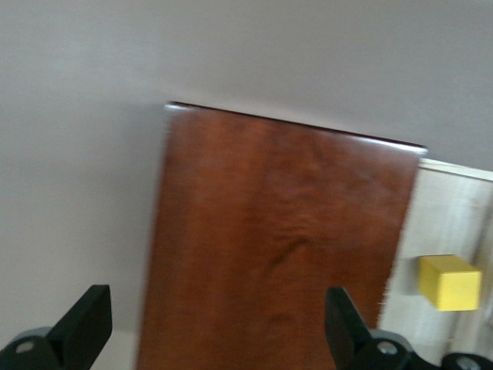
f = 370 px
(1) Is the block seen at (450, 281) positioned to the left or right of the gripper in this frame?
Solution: Right
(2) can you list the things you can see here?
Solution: reddish-brown wooden panel, yellow block, black gripper fingers, pale wooden surface, grey wall-like surface
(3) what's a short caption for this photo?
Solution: robot gripper near a wooden panel
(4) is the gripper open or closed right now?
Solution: it's open, with its two black fingers spread well apart.
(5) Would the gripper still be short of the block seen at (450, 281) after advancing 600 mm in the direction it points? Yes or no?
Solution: No
